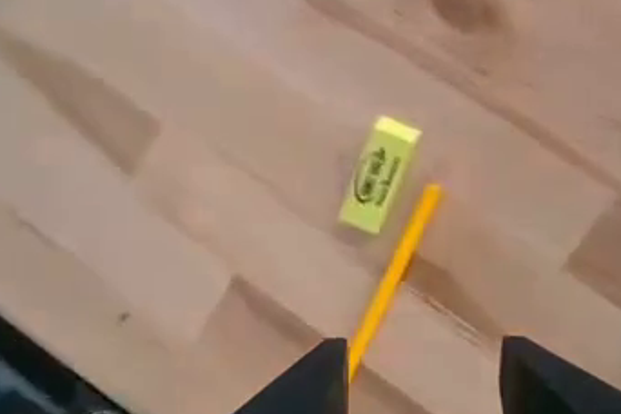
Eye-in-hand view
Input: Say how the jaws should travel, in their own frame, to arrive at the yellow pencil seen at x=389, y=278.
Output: 0.2 inches to the left, then 1.7 inches down, then 5.8 inches forward
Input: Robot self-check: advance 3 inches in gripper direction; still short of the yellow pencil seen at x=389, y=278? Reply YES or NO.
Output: YES
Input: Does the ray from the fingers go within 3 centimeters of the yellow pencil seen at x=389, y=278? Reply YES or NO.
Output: NO
